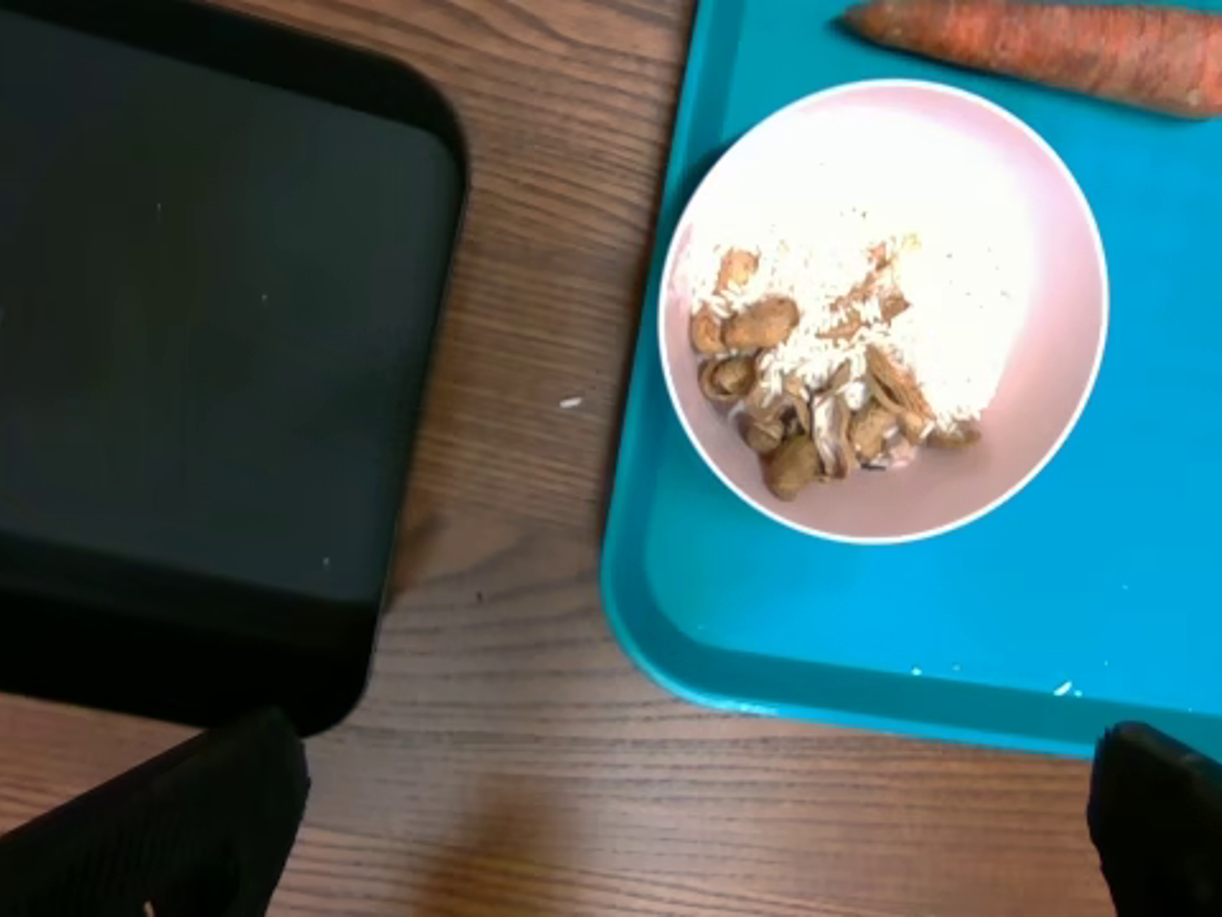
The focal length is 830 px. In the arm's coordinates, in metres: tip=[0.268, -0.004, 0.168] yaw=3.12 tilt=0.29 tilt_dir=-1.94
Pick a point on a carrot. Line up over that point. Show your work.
Carrot: at (1182, 62)
Where the gripper would land: (642, 471)
Gap right in the picture ≈ 0.149 m
Gap up in the picture ≈ 0.119 m
Picture right, in the arm's axes = (cos(yaw), sin(yaw)) = (cos(3.12), sin(3.12)) = (-1.000, 0.022)
Picture up, in the arm's axes = (-sin(yaw), cos(yaw)) = (-0.022, -1.000)
Move = gap right × picture right + gap up × picture up = 0.149 × (-1.000, 0.022) + 0.119 × (-0.022, -1.000) = (-0.152, -0.116) m
Goal = tip + move = (0.268, -0.004) + (-0.152, -0.116) = (0.116, -0.120) m
Distance to move = √((-0.152)² + (-0.116)²) = 0.191 m
Already lined up (within 0.02 m)? 0.191 ≥ 0.02, so no
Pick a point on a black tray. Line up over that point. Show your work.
Black tray: at (174, 174)
Where the gripper would land: (642, 471)
Gap right in the picture ≈ -0.133 m
Gap up in the picture ≈ 0.085 m
Picture right, in the arm's axes = (cos(yaw), sin(yaw)) = (cos(3.12), sin(3.12)) = (-1.000, 0.022)
Picture up, in the arm's axes = (-sin(yaw), cos(yaw)) = (-0.022, -1.000)
Move = gap right × picture right + gap up × picture up = -0.133 × (-1.000, 0.022) + 0.085 × (-0.022, -1.000) = (0.131, -0.088) m
Goal = tip + move = (0.268, -0.004) + (0.131, -0.088) = (0.399, -0.092) m
Distance to move = √(0.131² + (-0.088)²) = 0.158 m
Already lined up (within 0.02 m)? 0.158 ≥ 0.02, so no
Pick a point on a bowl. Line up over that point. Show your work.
Bowl: at (910, 136)
Where the gripper would land: (642, 471)
Gap right in the picture ≈ 0.070 m
Gap up in the picture ≈ 0.096 m
Picture right, in the arm's axes = (cos(yaw), sin(yaw)) = (cos(3.12), sin(3.12)) = (-1.000, 0.022)
Picture up, in the arm's axes = (-sin(yaw), cos(yaw)) = (-0.022, -1.000)
Move = gap right × picture right + gap up × picture up = 0.070 × (-1.000, 0.022) + 0.096 × (-0.022, -1.000) = (-0.072, -0.094) m
Goal = tip + move = (0.268, -0.004) + (-0.072, -0.094) = (0.196, -0.098) m
Distance to move = √((-0.072)² + (-0.094)²) = 0.118 m
Already lined up (within 0.02 m)? 0.118 ≥ 0.02, so no
